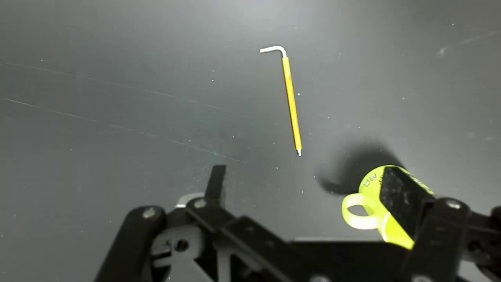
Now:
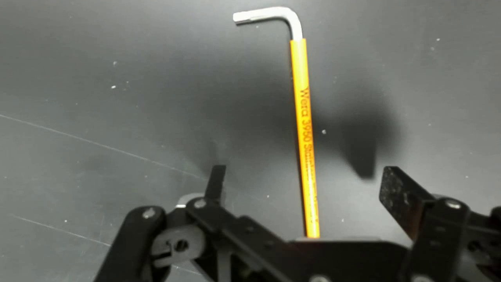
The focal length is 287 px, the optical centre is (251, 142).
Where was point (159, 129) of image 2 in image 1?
[230, 97]
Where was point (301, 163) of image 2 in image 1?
[290, 108]
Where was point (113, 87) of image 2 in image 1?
[212, 80]
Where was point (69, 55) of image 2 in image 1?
[195, 68]
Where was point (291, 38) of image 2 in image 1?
[282, 57]
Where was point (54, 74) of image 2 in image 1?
[189, 77]
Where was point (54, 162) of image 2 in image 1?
[186, 114]
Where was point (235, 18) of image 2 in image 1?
[260, 51]
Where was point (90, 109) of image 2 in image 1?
[202, 90]
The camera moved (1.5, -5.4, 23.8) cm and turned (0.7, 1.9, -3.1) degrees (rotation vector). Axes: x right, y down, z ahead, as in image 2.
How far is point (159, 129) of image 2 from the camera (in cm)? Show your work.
Same point in image 1: (230, 97)
Lens distortion: small
With the camera's turn undone = (230, 97) rotated by (-0.7, -1.9, 3.1) degrees = (223, 99)
Parallax in x = 223 − 159 = 64 px
Pixels from centre = 223 − 251 = -28 px
Depth = (focal length × move right − pixels from centre × move ahead) / parallax = (287 × 1.5 − (-28) × 23.8) / 64 = (430.5 − (-666.4)) / 64 = 1096.9 / 64 = 17.1 cm
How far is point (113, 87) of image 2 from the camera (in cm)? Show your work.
Same point in image 1: (212, 80)
Lens distortion: small
With the camera's turn undone = (212, 80) rotated by (-0.7, -1.9, 3.1) degrees = (206, 81)
Parallax in x = 206 − 113 = 93 px
Pixels from centre = 206 − 251 = -45 px
Depth = (focal length × move right − pixels from centre × move ahead) / parallax = (287 × 1.5 − (-45) × 23.8) / 93 = (430.5 − (-1071)) / 93 = 1501.5 / 93 = 16.1 cm
